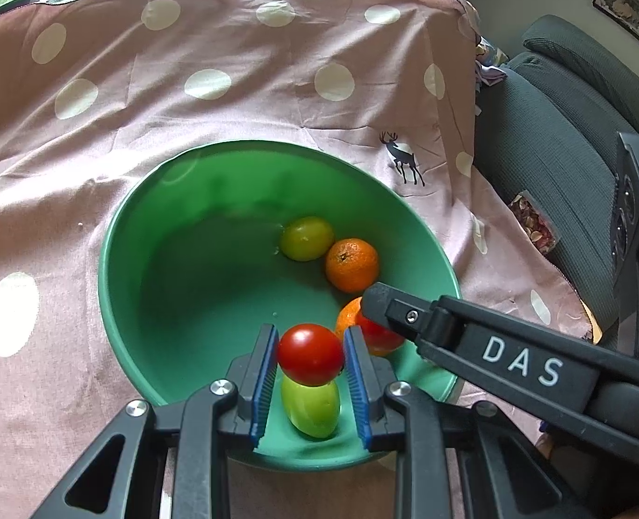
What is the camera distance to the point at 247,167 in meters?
0.197

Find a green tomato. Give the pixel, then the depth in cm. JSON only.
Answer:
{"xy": [312, 408], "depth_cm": 13.8}

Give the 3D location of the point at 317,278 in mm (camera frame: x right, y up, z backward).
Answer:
(-1, -15, -228)

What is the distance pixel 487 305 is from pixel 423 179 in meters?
0.222

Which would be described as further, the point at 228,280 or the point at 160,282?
the point at 228,280

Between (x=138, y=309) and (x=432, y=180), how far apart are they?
0.438 metres

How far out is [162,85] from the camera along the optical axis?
0.964 ft

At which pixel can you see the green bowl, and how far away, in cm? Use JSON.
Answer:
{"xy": [141, 218], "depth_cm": 13.4}

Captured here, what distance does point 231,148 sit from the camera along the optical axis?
178 millimetres

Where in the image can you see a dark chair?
(562,110)

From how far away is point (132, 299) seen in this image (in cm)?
12.7

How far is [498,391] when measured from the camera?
0.048m

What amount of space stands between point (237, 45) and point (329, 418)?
491 mm

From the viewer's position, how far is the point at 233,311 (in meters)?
0.187

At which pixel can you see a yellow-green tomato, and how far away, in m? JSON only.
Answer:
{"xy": [307, 238], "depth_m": 0.216}

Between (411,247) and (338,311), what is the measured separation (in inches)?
2.88

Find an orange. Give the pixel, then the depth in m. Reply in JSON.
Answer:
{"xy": [352, 265], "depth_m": 0.209}

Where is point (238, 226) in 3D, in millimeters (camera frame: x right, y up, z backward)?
(-64, 26, -219)

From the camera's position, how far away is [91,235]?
16.2 centimetres

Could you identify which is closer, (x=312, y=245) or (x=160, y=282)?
(x=160, y=282)

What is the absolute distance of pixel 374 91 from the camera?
1.319ft

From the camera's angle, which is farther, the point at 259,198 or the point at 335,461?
the point at 259,198
